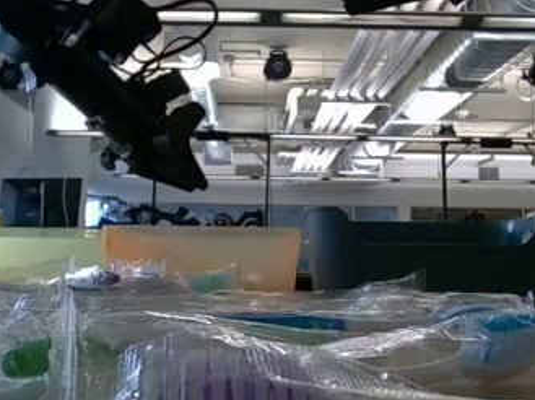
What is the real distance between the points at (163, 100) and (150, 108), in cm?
1.8
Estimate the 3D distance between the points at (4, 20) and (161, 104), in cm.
16.9
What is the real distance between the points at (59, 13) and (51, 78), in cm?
6.3
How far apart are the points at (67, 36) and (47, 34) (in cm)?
3.8
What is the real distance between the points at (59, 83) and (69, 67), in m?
0.021
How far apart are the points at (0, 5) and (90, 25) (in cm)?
8.6
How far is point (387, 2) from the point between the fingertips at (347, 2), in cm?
3.2
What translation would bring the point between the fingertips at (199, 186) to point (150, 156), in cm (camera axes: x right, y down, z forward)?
-5.6, -3.3, -1.5
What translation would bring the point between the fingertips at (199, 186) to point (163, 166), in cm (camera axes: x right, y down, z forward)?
-3.3, -1.8, -6.6
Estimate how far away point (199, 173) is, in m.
0.610
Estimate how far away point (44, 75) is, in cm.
51.6
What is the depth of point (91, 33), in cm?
54.7
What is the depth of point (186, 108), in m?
0.523
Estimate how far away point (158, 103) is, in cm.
57.5
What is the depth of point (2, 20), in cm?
48.9
